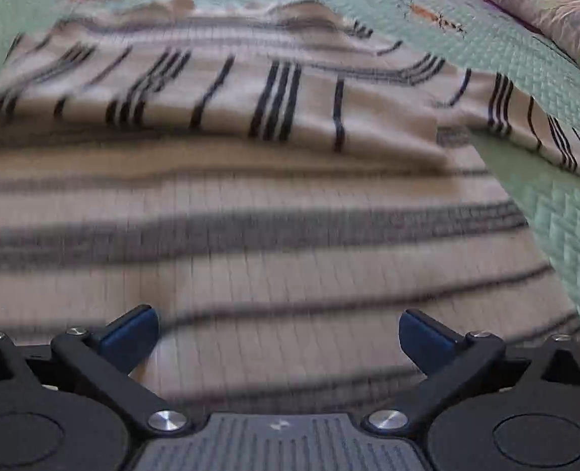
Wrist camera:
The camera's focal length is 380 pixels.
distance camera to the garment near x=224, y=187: 8.0 inches
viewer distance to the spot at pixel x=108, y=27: 12.8 inches
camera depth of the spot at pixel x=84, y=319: 5.6 inches
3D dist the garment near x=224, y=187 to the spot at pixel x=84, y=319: 4.1 inches
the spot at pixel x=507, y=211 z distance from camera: 9.2 inches
